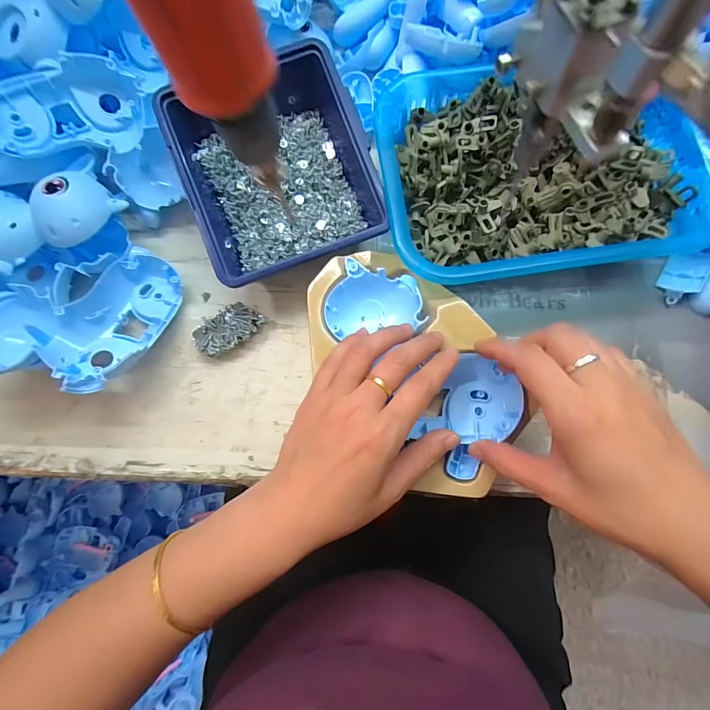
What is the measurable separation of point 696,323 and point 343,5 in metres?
0.437

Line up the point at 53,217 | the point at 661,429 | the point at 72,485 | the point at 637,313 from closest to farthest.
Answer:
1. the point at 661,429
2. the point at 53,217
3. the point at 637,313
4. the point at 72,485

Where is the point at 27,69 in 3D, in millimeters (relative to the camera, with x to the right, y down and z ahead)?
(-269, -234, 305)

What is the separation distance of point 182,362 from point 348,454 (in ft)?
0.630

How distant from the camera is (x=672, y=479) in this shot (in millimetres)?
177

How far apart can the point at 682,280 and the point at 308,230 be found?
32.6cm

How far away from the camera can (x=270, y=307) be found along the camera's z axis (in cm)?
33.1

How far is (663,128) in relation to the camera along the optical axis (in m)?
0.319

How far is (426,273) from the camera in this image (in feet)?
0.900

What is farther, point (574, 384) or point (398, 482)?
point (398, 482)

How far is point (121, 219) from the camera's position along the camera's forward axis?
333mm

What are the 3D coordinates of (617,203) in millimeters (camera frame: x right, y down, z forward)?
(207, -120, 293)

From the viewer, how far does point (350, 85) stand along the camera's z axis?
36.3 centimetres

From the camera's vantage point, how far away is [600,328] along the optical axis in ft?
1.058

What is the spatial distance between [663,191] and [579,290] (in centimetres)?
8.9

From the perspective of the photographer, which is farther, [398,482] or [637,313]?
[637,313]

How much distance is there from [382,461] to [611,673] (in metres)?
1.103

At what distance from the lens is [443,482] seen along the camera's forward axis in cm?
27.0

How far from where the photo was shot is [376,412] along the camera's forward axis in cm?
21.8

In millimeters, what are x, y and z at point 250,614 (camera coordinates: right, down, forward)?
(-108, 267, 382)

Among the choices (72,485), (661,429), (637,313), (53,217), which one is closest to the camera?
(661,429)

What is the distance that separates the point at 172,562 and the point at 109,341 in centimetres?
19.1

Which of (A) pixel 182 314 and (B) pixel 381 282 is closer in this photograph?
(B) pixel 381 282
